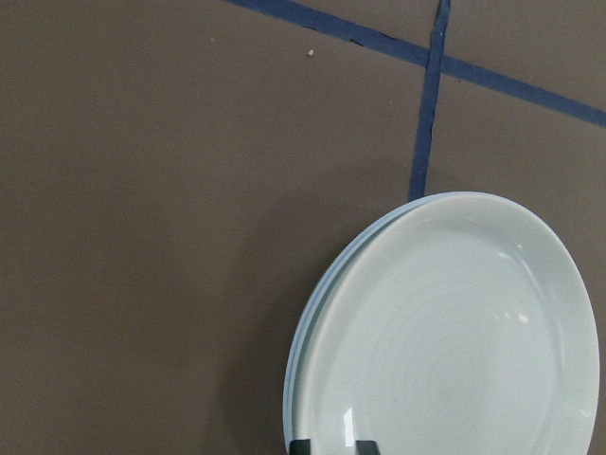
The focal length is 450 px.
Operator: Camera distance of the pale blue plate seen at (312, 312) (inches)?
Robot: ~8in
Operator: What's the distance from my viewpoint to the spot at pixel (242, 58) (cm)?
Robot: ~20cm
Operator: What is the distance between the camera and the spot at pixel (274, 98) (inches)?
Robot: ~8in
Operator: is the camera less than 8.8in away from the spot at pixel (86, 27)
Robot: yes
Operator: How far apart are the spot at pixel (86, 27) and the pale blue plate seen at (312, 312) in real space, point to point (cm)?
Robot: ~15cm
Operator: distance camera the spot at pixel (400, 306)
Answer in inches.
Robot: ~8in
